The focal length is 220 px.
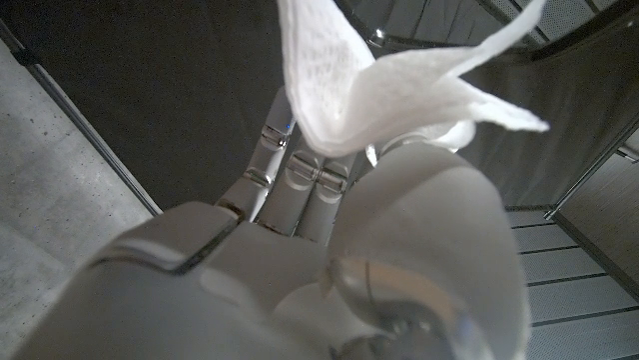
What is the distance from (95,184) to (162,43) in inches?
19.27

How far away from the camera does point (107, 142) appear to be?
59.9 centimetres

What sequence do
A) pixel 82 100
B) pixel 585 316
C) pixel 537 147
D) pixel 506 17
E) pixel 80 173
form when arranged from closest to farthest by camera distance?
1. pixel 506 17
2. pixel 82 100
3. pixel 80 173
4. pixel 537 147
5. pixel 585 316

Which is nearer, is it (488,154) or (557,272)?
(488,154)

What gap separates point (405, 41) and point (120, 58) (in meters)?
0.611

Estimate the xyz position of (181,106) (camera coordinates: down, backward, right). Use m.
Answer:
(-0.185, -0.547, -0.351)

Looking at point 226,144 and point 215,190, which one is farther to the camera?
point 215,190

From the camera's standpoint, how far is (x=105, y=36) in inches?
17.45

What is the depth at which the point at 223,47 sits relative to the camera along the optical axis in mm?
468

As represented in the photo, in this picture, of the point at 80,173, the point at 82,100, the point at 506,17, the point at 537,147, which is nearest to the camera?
the point at 506,17

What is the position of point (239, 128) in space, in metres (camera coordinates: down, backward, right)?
(-0.147, -0.595, -0.226)

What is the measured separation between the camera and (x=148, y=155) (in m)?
0.636

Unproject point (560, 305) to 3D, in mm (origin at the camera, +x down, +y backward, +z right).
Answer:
(732, -1496, 1599)

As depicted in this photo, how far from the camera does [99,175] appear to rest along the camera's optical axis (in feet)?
2.203

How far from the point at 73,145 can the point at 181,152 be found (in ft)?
0.913

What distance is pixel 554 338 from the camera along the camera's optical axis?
1.394 meters

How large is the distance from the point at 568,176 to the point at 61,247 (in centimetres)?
160.9

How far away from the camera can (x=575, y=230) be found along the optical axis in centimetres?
178.5

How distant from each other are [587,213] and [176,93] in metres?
2.738

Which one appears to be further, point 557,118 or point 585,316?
point 585,316

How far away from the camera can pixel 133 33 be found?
1.453ft

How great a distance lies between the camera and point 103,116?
55.2 centimetres

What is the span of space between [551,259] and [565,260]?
0.126 m
